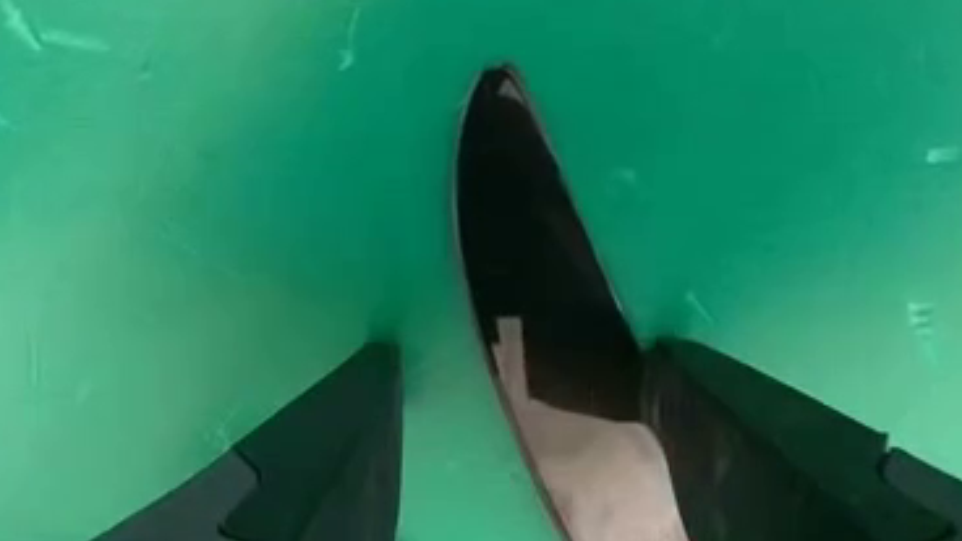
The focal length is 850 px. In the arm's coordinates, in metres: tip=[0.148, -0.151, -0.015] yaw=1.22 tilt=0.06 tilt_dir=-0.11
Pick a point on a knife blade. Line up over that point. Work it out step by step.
Knife blade: pixel (552, 333)
Spot straight below the gripper: (532, 383)
Gap right in the picture: about 0.002 m
Gap up in the picture: about 0.010 m
Picture right, in the arm's axes = (cos(yaw), sin(yaw)) = (cos(1.22), sin(1.22)) = (0.344, 0.939)
Picture up, in the arm's axes = (-sin(yaw), cos(yaw)) = (-0.939, 0.344)
Move = gap right * picture right + gap up * picture up = 0.002 * (0.344, 0.939) + 0.010 * (-0.939, 0.344) = (-0.009, 0.005) m
New position = tip + move = (0.148, -0.151) + (-0.009, 0.005) = (0.139, -0.146) m
Distance to move = sqrt((-0.009)^2 + 0.005^2) = 0.010 m
Lined up before the move (within 0.02 m)? 0.010 < 0.02, so yes
